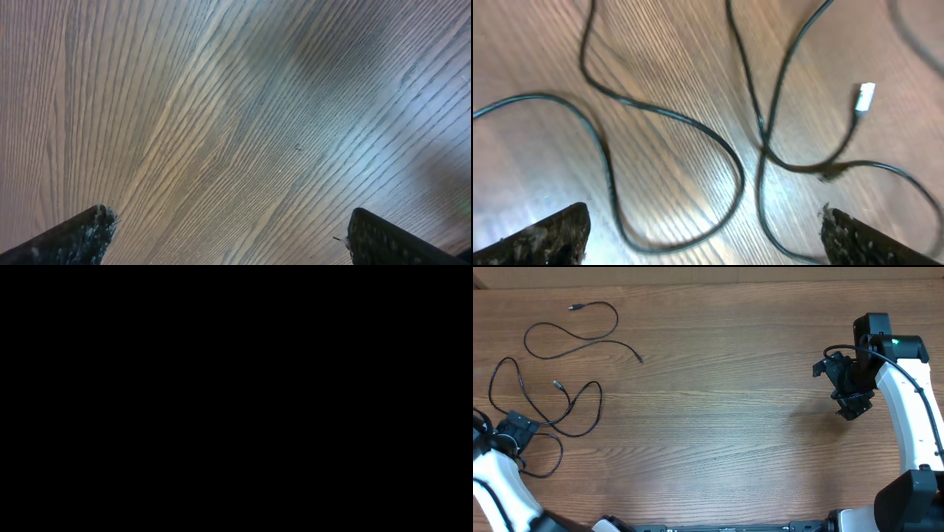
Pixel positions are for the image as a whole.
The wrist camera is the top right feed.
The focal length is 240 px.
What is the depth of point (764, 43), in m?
0.23
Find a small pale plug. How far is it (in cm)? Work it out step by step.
Location: (865, 95)
Edge pixels: (860, 117), (869, 82)
Span in the image = sqrt((869 - 860)**2 + (117 - 82)**2) = 36 px
Actual span ~ 3.5 cm
Depth = focal length * actual span / span in the image = 240 * 3.5 / 36 = 23.3 cm
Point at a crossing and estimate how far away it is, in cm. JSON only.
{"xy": [762, 147], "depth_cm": 22.7}
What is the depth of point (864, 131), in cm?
24.8
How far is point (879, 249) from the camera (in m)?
0.07
